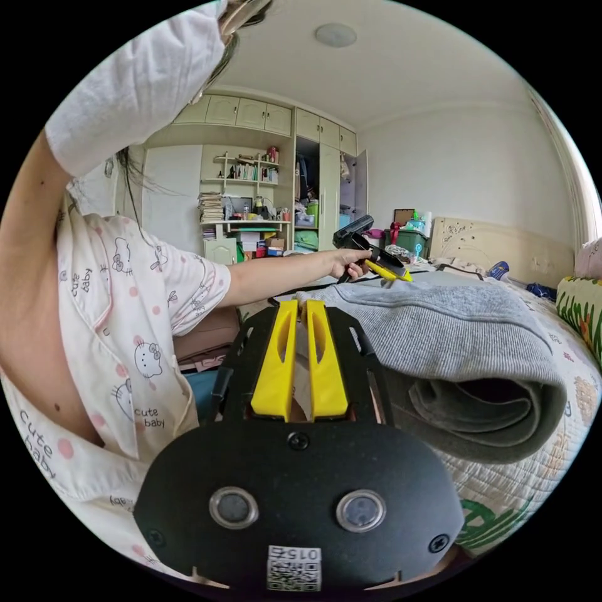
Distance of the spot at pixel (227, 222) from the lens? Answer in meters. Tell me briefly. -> The z-distance from the camera to the spot at pixel (227, 222) is 2.44 metres.
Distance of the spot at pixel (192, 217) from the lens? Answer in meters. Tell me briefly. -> The z-distance from the camera to the spot at pixel (192, 217) is 2.64 metres.
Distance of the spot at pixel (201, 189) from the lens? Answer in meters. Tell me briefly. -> The z-distance from the camera to the spot at pixel (201, 189) is 2.57 metres.
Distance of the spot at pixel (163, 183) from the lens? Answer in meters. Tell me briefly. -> The z-distance from the camera to the spot at pixel (163, 183) is 2.14 metres.
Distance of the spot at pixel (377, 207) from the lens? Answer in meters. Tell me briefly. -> The z-distance from the camera to the spot at pixel (377, 207) is 3.10 metres.
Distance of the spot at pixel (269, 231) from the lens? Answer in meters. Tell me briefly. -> The z-distance from the camera to the spot at pixel (269, 231) is 3.17 metres.
